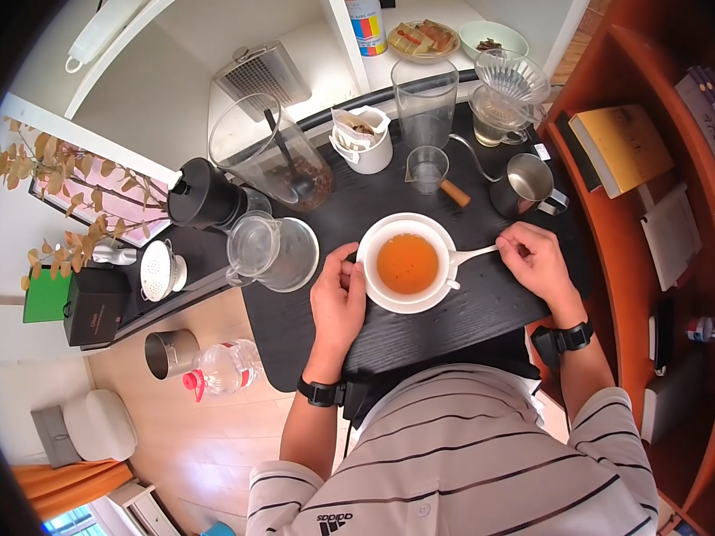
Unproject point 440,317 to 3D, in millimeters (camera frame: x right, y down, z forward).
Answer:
(122, 74, 387)

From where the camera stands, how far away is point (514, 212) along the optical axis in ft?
1.181

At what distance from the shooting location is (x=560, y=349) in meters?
0.311

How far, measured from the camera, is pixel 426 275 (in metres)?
0.366

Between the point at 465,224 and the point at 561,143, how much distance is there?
0.338 meters

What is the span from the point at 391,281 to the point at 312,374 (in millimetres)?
173

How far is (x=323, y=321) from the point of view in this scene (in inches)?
14.14

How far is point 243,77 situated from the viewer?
1.112 feet

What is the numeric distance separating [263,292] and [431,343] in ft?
0.939

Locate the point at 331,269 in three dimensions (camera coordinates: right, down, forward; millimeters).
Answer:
(-35, 2, 362)

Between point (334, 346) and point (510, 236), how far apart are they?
0.283 meters

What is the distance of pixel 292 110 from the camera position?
0.450 meters

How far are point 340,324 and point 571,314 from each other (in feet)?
1.062

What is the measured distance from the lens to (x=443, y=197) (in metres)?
0.427

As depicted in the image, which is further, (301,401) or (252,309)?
(252,309)

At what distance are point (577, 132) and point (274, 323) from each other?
0.671 m

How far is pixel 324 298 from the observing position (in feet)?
1.152

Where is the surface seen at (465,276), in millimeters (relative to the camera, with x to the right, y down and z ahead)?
(158, 13, 383)

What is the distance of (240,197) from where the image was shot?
1.235 ft
